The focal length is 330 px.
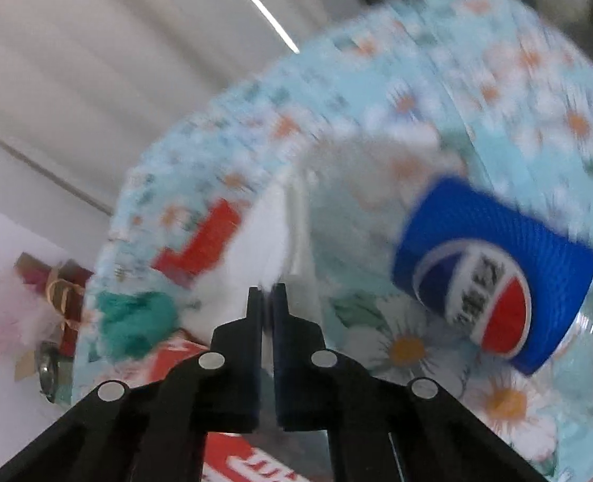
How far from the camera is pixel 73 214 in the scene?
112.0 cm

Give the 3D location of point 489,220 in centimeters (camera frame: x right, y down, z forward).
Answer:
(7.3, -0.6, 10.6)

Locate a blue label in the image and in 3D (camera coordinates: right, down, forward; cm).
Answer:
[494, 271], at (7.0, 1.2, 9.8)

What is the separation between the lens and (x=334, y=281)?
0.195m

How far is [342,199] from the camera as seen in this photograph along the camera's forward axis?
0.220 m

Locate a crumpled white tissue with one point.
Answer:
(267, 218)

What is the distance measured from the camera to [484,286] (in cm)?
10.1

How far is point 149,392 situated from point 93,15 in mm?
1115

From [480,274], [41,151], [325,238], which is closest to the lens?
[480,274]

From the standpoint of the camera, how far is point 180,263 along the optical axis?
0.260 meters

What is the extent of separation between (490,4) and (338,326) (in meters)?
0.341

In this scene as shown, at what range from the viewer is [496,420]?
0.112 m

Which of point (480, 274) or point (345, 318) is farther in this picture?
point (345, 318)

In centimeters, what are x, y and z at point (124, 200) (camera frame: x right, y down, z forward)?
(-25.5, -5.8, 43.4)

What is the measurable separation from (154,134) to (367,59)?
103.9 cm

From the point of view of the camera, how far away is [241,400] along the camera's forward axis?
6.9cm

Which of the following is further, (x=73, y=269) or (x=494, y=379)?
(x=73, y=269)

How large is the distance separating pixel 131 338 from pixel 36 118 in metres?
1.182

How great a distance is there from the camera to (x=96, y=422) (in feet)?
0.173
